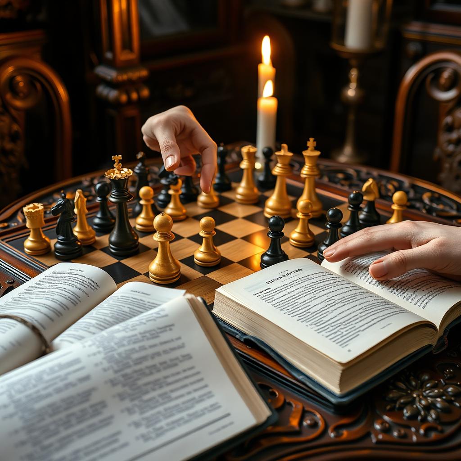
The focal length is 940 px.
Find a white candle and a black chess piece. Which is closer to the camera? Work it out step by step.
White candle: pixel (266, 119), depth: about 115.9 cm
Black chess piece: pixel (122, 224), depth: about 97.6 cm
Compare the depths: 97.6 < 115.9
Closer: black chess piece
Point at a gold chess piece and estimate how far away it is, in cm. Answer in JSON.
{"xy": [310, 178], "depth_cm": 107.5}
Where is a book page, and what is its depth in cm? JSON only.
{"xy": [320, 308], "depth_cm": 82.4}
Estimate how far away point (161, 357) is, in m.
0.751
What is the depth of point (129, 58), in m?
1.513
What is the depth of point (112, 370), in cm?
73.3
